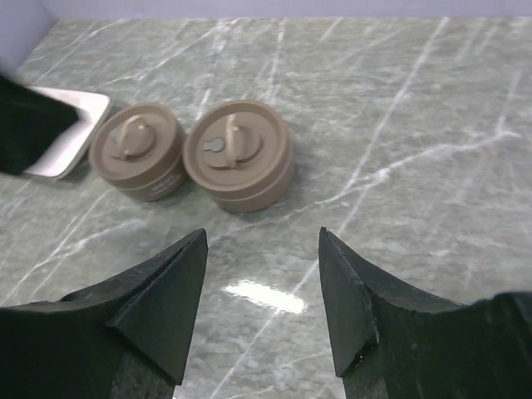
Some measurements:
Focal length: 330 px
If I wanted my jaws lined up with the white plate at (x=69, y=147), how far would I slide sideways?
Left 11.5 in.

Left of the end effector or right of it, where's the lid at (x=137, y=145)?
Left.

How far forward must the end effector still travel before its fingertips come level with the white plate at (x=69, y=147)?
10.8 in.

